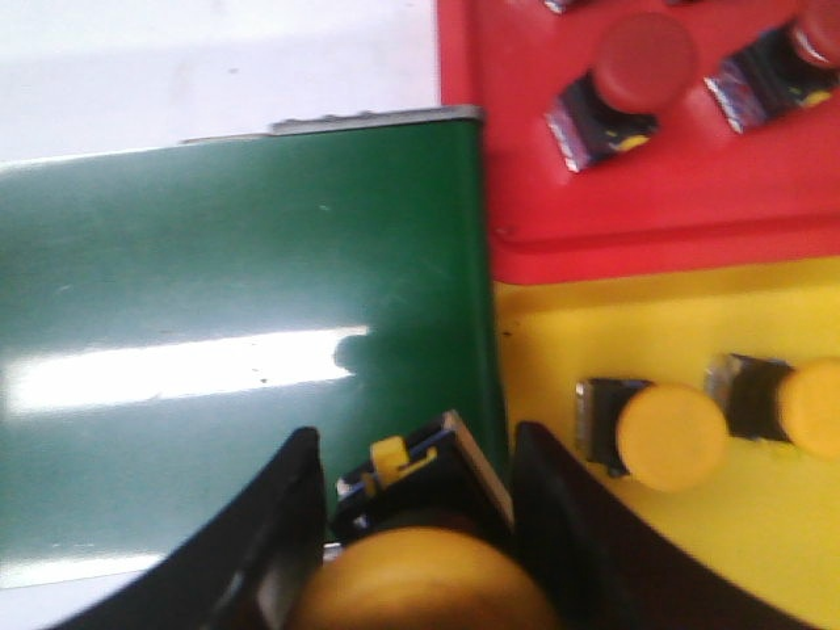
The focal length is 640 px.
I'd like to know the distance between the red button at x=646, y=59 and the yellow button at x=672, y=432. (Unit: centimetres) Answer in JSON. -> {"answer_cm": 13.4}
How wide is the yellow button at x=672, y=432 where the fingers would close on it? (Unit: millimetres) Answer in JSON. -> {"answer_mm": 38}
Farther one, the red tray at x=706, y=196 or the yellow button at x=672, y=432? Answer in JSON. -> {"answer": "red tray"}
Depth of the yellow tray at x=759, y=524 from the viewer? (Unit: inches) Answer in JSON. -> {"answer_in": 11.8}
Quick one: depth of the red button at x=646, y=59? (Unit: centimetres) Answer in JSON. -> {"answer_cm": 23.7}
